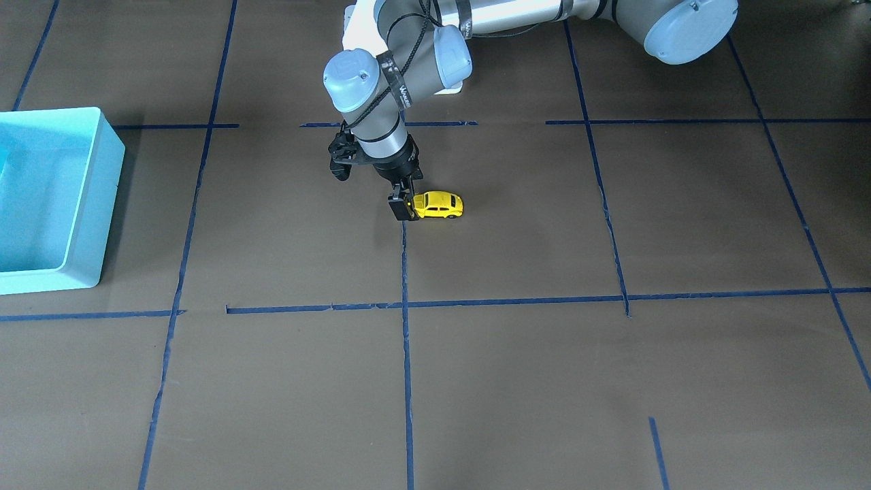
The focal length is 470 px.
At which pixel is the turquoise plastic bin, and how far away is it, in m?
(61, 169), 0.910 m
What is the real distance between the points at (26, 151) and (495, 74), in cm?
96.8
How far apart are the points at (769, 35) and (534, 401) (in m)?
1.092
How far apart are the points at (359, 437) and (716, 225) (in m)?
0.777
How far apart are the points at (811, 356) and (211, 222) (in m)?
1.110
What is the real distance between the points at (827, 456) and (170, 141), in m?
1.315
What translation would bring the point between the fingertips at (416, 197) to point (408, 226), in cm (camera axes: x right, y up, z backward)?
-1.4, -5.7, -0.2
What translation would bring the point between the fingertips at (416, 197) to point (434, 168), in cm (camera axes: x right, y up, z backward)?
3.4, 6.5, -6.2
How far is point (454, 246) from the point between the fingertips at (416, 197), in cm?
11.9
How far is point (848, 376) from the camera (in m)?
0.814
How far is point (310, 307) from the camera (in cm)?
82.1
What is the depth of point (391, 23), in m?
0.685
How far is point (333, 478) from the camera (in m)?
0.721
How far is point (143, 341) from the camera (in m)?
0.788
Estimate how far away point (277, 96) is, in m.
1.012
